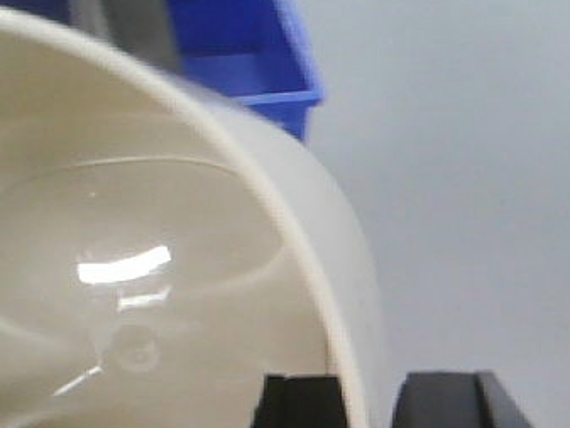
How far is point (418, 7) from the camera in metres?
1.741

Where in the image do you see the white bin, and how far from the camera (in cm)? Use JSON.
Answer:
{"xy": [93, 335], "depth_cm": 18.9}

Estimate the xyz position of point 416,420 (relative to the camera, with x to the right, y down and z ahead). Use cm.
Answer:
(1.6, 2.5, 10.2)

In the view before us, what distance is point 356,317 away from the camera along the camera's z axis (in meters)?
0.112

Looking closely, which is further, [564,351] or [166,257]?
[564,351]

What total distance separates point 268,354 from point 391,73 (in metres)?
1.493

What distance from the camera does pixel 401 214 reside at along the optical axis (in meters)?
1.406

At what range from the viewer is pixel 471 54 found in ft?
5.337

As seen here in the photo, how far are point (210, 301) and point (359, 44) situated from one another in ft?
5.127

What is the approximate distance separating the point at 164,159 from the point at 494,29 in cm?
159.3

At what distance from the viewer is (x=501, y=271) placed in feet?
4.269

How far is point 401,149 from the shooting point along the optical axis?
1.499 meters

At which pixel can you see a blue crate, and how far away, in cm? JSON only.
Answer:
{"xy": [230, 22], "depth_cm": 137.6}

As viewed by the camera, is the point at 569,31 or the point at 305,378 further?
the point at 569,31

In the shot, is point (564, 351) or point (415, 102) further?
point (415, 102)

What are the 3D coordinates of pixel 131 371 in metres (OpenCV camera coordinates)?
(-0.033, 0.035, 0.190)

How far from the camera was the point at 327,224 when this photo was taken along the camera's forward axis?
0.410 feet

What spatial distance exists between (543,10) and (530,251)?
2.006 ft

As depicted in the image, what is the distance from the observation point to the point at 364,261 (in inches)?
5.78
